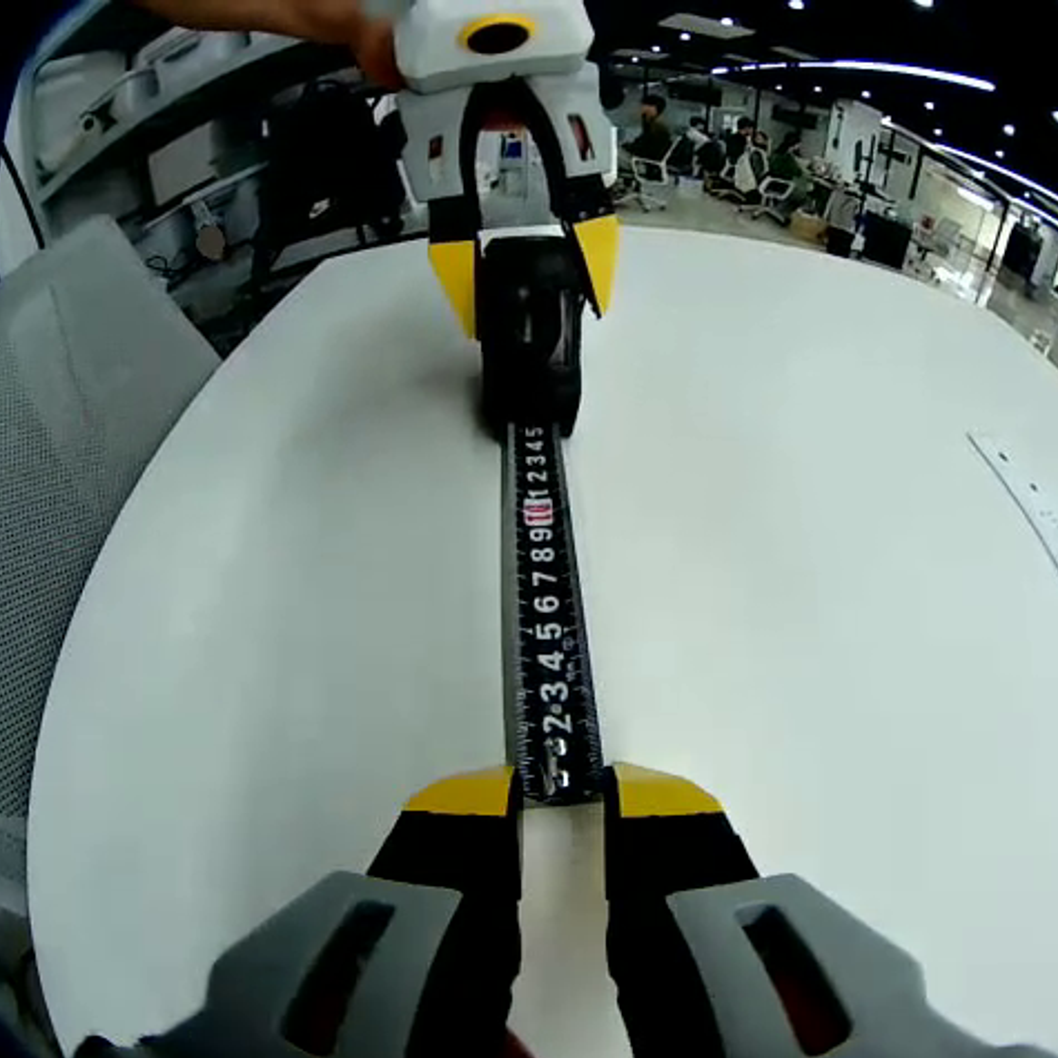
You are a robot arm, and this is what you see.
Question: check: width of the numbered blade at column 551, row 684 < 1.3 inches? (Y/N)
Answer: Y.

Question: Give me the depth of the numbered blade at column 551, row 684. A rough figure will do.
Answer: 5 inches.

